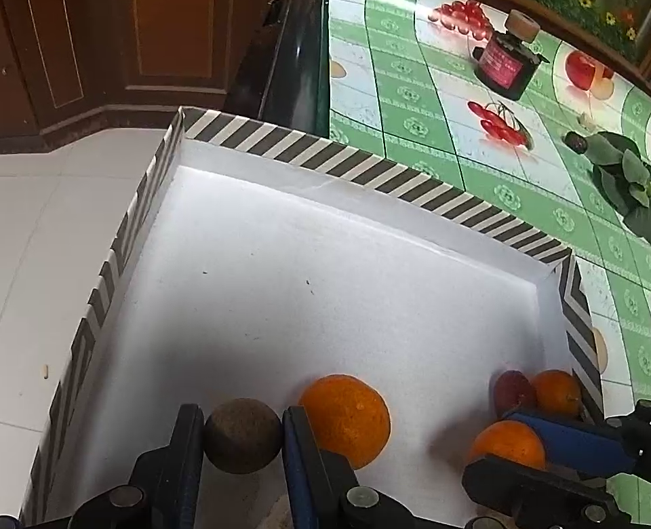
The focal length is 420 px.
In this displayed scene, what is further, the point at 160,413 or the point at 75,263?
the point at 75,263

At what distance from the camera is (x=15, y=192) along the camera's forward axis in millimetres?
1038

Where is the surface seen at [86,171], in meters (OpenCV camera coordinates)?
(-0.732, -0.319, 1.141)

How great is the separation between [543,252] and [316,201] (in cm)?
13.4

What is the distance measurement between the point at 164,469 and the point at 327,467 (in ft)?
0.123

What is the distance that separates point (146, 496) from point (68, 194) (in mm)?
1276

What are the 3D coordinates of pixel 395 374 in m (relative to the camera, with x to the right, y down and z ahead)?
(0.031, 0.046, 0.174)

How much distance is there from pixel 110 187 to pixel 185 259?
3.758 feet

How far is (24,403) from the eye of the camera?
2.407 feet

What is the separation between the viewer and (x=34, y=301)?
874mm

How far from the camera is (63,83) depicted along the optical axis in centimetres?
104.2

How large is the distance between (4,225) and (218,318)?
1.213 meters

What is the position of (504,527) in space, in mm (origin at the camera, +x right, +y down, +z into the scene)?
(39, 50, 67)

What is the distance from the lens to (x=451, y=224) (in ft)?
0.695

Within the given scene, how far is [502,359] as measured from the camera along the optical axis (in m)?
0.199

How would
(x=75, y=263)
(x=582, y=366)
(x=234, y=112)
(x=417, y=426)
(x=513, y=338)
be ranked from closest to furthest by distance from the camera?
(x=417, y=426), (x=582, y=366), (x=513, y=338), (x=234, y=112), (x=75, y=263)

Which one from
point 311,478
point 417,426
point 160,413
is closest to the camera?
point 311,478

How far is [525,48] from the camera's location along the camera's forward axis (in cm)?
37.2

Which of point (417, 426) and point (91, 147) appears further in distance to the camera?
point (91, 147)

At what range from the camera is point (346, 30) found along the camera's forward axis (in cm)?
38.3

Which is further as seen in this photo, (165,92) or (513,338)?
(165,92)

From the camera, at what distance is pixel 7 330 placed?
0.812m

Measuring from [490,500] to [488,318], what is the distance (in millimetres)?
109
